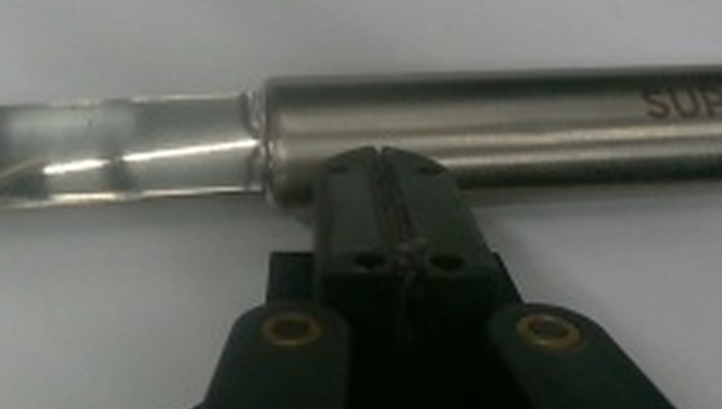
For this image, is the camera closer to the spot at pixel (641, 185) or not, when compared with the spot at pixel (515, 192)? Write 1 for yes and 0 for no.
0
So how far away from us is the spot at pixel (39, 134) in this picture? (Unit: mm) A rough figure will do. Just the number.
118
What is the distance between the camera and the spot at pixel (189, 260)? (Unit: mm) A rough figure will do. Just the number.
113
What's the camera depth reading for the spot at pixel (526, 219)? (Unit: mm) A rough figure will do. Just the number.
114
